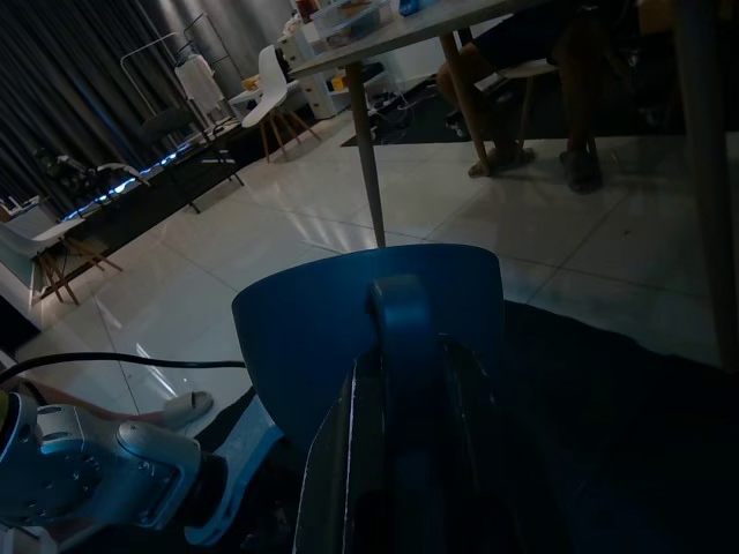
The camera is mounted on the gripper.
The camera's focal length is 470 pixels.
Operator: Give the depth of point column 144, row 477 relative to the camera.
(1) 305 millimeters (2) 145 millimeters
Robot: 1
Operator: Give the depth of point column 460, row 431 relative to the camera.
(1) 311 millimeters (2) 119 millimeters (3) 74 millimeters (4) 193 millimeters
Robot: 3
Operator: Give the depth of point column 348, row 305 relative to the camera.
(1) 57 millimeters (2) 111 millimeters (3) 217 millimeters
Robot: 2
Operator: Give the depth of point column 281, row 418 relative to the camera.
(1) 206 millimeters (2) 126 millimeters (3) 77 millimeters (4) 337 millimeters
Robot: 2
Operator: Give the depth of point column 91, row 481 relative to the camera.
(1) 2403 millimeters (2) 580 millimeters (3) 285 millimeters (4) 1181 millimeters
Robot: 3
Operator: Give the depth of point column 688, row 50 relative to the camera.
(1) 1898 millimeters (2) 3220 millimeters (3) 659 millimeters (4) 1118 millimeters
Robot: 3
